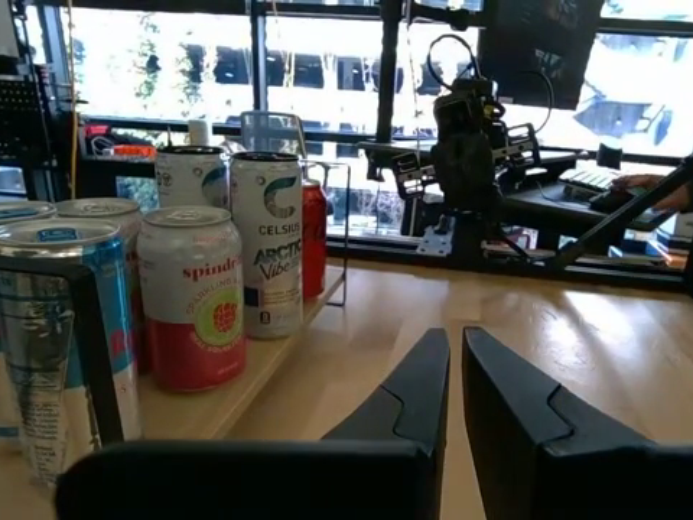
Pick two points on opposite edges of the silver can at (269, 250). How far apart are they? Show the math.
Real size: about 15.5 cm
Opposite edges: (265, 154), (273, 337)
Size in the image = sqrt((273 - 265)^2 + (337 - 154)^2) = 183 px
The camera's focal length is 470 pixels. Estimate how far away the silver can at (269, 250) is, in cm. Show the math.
Depth = focal length * real size / size in the image = 470 * 15.5 / 183 = 39.8 cm
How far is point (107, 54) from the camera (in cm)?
278.8
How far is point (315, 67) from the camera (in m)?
2.82
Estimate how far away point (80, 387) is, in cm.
21.7
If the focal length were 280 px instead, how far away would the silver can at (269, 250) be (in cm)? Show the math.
Depth = focal length * real size / size in the image = 280 * 15.5 / 183 = 23.7 cm
